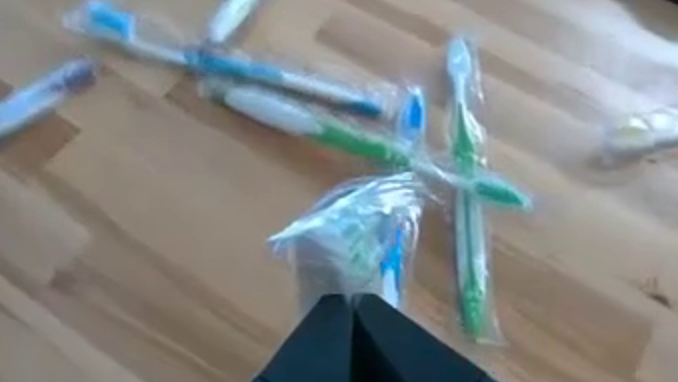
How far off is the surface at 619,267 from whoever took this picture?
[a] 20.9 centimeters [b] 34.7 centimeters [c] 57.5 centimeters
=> [b] 34.7 centimeters
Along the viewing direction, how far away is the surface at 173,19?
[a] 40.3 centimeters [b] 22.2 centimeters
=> [a] 40.3 centimeters
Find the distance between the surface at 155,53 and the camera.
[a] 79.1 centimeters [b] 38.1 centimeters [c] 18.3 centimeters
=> [b] 38.1 centimeters
